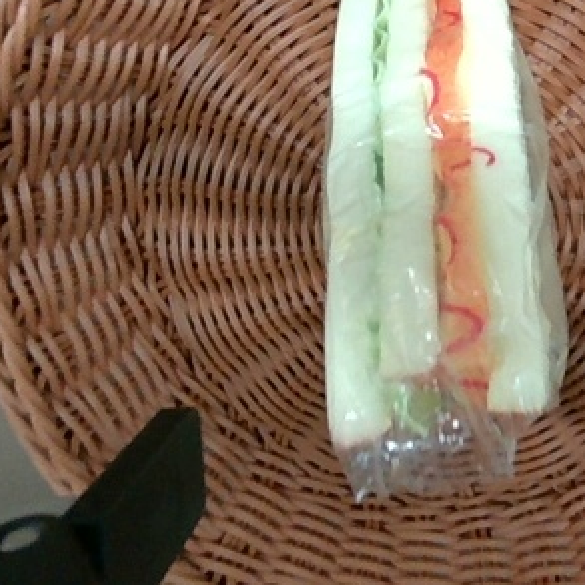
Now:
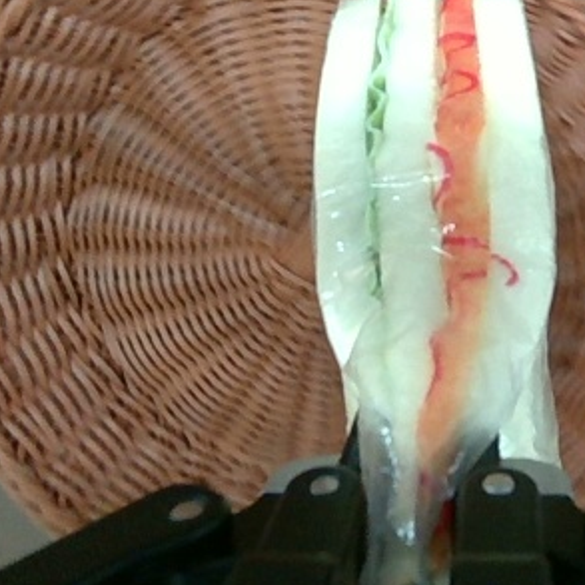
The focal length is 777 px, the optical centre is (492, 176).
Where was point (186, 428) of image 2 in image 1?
[260, 423]
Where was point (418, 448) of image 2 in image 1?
moved
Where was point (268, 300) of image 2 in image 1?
hidden
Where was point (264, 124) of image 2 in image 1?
hidden
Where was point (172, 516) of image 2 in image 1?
on the gripper
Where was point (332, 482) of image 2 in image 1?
on the gripper
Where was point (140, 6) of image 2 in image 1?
out of view
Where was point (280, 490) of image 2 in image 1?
on the gripper
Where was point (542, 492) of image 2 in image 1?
on the gripper
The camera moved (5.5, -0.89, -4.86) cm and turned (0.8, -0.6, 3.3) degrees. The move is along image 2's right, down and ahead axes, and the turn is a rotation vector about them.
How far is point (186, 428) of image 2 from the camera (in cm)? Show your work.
In image 1: (260, 423)
Lens distortion: small
With the camera's turn undone = (260, 423) rotated by (-0.8, 0.6, -3.3) degrees = (283, 447)
Shift in x = 283 - 186 = 97 px
Pixels from centre = 283 - 492 = -209 px
Depth = (focal length * move right - pixels from centre * move ahead) / shift = (777 * 5.5 - (-209) * (-4.86)) / 97 = (4273.5 - 1015.74) / 97 = 3257.76 / 97 = 33.6 cm
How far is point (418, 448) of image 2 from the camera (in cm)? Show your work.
In image 1: it moved, so can't triangulate
Depth by eye: about 12.9 cm
